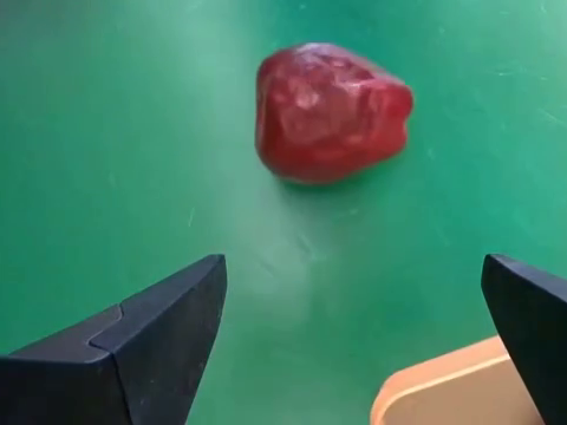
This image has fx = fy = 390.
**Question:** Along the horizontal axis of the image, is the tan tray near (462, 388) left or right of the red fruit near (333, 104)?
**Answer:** right

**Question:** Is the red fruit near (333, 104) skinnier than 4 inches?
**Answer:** Yes.

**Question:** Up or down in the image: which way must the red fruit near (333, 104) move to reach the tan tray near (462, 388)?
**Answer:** down

